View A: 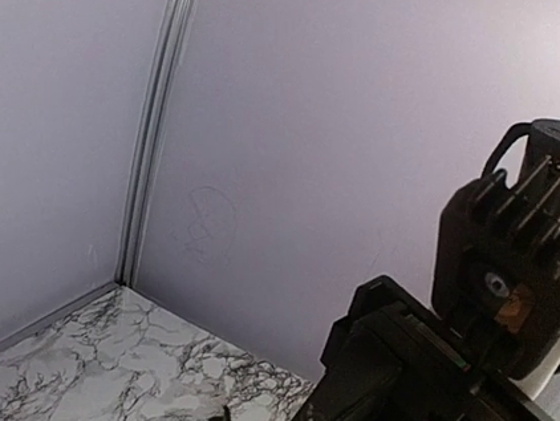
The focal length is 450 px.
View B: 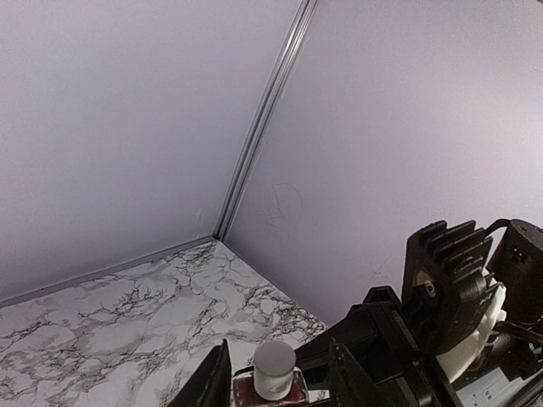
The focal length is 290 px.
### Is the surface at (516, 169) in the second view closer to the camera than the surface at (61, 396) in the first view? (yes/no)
Yes

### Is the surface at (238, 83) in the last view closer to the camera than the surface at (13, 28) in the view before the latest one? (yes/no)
No

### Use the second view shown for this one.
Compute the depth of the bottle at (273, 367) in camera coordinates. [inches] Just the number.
3.7

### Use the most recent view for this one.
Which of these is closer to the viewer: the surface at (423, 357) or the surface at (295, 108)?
surface at (423, 357)

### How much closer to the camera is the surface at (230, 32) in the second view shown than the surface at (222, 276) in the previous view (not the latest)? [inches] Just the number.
12.0

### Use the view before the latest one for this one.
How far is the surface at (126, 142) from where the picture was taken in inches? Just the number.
30.3

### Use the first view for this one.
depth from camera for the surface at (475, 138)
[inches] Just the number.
24.1

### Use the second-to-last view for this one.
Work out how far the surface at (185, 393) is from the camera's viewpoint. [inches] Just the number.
25.1

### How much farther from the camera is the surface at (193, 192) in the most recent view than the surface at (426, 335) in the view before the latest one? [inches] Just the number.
22.0

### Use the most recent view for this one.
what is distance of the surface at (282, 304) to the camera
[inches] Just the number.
27.4

